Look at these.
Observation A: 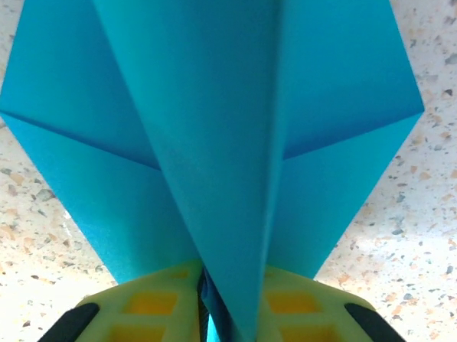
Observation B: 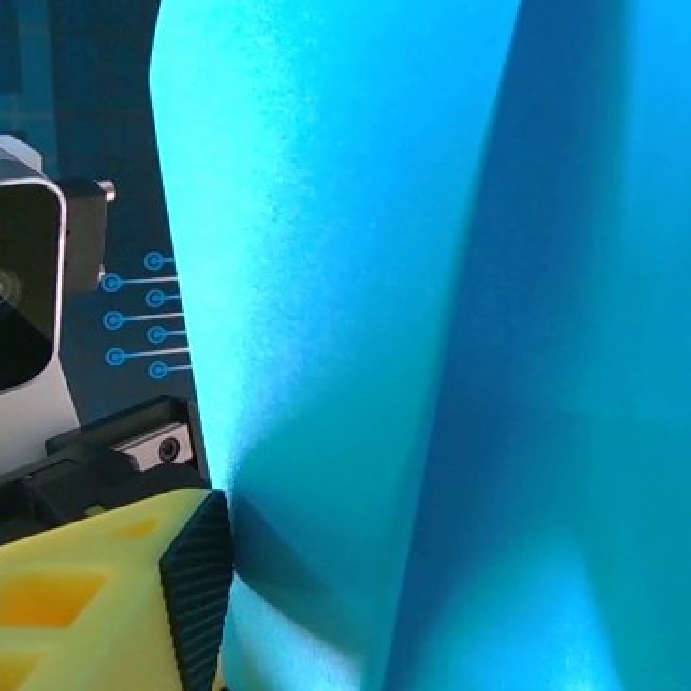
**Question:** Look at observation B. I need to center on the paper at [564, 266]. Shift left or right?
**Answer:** Horizontally, the paper at [564, 266] is offset from the gripper to the right.

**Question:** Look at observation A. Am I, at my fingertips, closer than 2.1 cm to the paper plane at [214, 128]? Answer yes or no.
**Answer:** no

